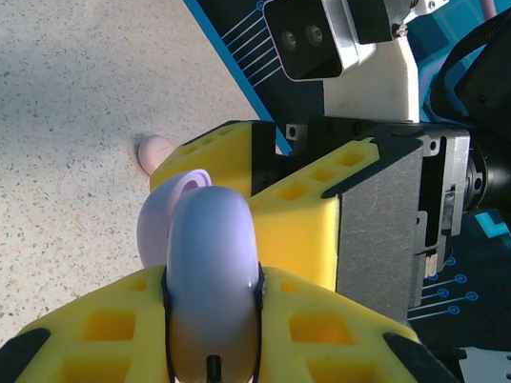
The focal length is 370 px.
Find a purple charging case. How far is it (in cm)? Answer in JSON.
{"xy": [210, 270], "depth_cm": 7.4}
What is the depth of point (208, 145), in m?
0.19
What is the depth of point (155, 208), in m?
0.11
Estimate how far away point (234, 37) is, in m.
0.70
